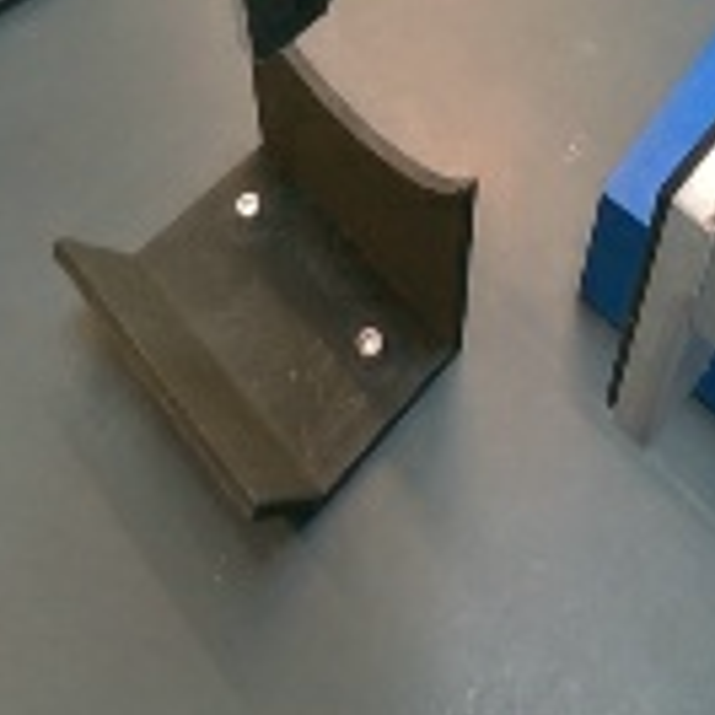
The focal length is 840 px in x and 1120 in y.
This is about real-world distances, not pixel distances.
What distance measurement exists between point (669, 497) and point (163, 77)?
27.7 cm

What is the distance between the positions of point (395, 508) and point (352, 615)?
0.04 meters

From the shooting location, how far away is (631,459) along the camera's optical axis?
0.32 metres

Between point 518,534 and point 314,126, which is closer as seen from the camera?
point 518,534

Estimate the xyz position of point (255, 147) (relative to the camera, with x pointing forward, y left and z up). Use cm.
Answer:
(39.4, 4.7, 7.4)

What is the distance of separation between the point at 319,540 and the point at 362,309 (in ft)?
0.25

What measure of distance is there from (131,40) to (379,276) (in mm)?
174

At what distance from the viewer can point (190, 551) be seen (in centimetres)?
30.9

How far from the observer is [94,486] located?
0.32 metres

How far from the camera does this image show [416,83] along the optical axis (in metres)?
0.41

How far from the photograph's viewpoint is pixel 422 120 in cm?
39.9

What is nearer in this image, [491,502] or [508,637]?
[508,637]

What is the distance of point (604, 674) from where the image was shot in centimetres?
28.3

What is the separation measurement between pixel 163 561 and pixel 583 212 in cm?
21.0

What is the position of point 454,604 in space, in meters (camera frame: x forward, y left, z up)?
(0.296, -0.035, -0.066)

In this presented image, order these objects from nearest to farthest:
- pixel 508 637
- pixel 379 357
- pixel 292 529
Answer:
1. pixel 508 637
2. pixel 292 529
3. pixel 379 357

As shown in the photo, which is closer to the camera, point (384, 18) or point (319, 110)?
point (319, 110)

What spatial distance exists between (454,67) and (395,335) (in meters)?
0.13

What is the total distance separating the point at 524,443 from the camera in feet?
1.06

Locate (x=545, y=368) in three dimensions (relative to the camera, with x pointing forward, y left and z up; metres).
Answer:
(0.337, -0.077, -0.003)

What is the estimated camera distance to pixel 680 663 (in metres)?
0.28

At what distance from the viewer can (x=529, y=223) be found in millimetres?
370

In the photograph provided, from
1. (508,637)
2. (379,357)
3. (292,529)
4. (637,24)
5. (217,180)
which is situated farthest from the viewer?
(637,24)
